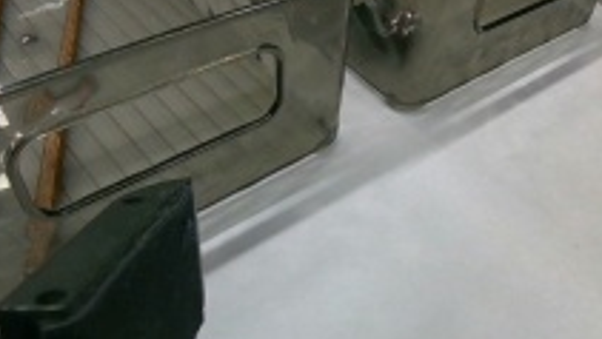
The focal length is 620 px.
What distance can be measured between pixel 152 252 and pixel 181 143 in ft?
0.556

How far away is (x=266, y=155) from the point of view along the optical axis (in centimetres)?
23.0

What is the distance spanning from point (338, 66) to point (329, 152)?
4.0cm

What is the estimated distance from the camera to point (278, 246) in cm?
21.9

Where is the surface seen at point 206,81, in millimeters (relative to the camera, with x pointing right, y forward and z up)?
(-40, 276, 38)

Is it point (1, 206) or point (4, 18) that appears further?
point (4, 18)

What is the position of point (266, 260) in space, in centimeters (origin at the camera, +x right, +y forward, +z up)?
(-1.1, 21.4, -3.1)

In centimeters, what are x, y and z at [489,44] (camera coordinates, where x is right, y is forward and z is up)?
(8.6, 27.3, 5.7)

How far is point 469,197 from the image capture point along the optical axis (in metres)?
0.237

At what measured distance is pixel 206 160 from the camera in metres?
0.211

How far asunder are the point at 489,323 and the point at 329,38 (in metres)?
0.110

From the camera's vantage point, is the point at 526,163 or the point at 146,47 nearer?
the point at 146,47

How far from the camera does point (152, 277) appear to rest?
82 millimetres

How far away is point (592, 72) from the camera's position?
299 millimetres

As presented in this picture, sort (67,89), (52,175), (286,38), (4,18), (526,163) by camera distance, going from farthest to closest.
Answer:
(4,18), (526,163), (52,175), (286,38), (67,89)

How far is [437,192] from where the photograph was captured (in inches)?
9.40

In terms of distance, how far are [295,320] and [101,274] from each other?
133 mm

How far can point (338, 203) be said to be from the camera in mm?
233

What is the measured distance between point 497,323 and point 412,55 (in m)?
0.113

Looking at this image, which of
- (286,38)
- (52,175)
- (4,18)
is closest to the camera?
(286,38)

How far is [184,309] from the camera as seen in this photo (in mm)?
93

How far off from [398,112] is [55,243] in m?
0.146
